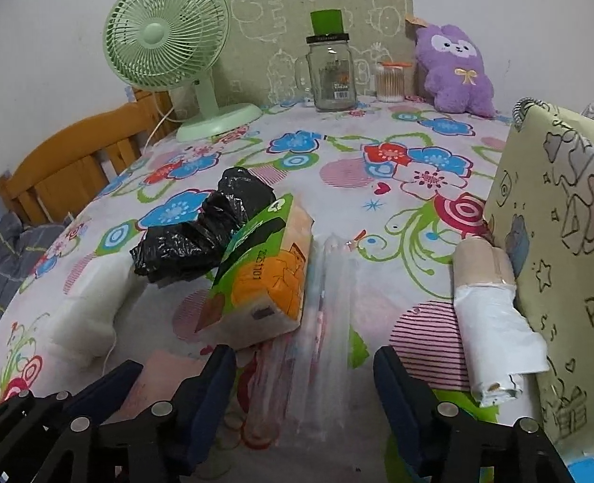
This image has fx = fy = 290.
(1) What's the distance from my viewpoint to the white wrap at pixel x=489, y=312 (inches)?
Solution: ~4.3 inches
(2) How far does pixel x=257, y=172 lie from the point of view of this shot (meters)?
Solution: ~0.300 meters
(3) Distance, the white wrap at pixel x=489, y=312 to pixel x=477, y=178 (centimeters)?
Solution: ~17.6 centimeters
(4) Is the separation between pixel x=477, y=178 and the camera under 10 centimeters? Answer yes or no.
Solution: no
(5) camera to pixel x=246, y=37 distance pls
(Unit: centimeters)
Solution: ~50.7 centimeters
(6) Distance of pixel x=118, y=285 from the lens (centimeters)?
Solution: ~16.4 centimeters
